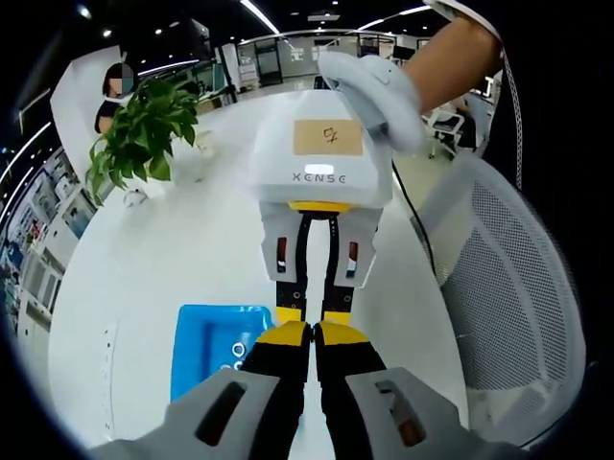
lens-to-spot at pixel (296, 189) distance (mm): 75
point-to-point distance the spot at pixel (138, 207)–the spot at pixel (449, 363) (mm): 819
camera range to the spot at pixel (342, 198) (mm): 77
